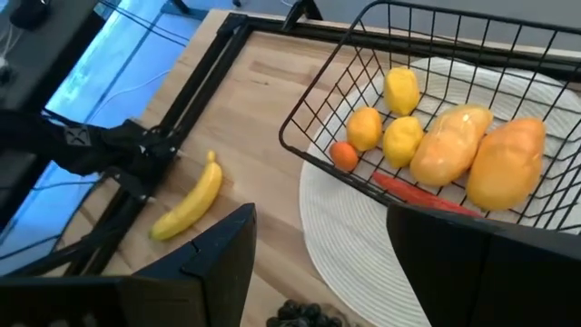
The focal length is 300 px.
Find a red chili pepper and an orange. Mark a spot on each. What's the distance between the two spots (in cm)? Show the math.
Red chili pepper: pixel (398, 187), depth ≈ 37.7 cm
Orange: pixel (343, 153), depth ≈ 40.7 cm
Gap across the image ≈ 7.9 cm
Depth gap = 40.7 - 37.7 = 3.0 cm
Distance = √(gap across the image² + depth gap²) = √(7.9² + 3.0²) = 8.5 cm
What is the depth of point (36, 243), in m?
0.670
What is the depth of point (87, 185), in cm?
68.8
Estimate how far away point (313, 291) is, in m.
0.384
